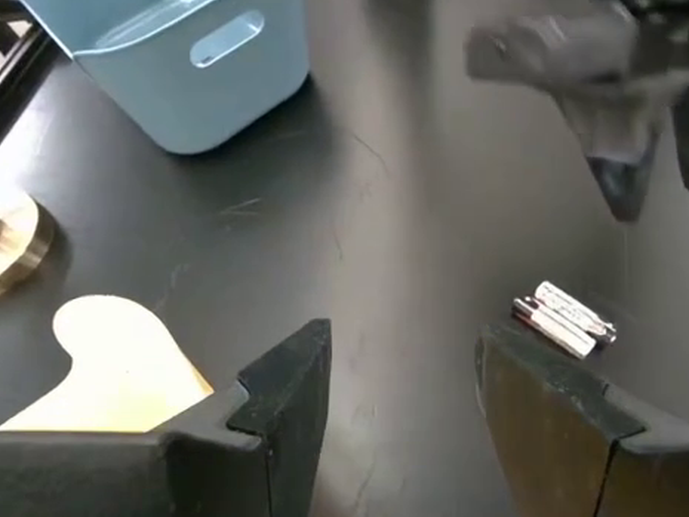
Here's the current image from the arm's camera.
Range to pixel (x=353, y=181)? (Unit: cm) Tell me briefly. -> Around 39.4 cm.
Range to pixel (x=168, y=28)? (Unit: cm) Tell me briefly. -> Around 33.0 cm.
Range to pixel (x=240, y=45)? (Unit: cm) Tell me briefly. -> Around 37.6 cm.
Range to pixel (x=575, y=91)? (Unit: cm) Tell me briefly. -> Around 16.6 cm.
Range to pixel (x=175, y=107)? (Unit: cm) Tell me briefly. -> Around 38.2 cm.
